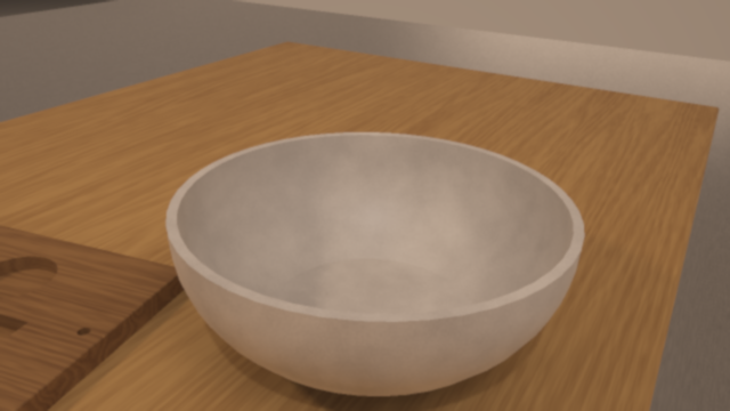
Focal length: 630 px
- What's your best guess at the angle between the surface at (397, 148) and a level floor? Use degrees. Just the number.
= 87
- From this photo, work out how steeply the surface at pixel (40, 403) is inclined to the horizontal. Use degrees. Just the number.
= 90
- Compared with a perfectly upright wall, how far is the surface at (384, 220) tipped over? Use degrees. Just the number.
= 43
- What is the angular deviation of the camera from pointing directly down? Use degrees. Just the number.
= 64
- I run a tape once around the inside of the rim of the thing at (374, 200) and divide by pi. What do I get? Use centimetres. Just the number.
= 18.2
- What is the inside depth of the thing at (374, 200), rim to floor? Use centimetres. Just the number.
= 6.5
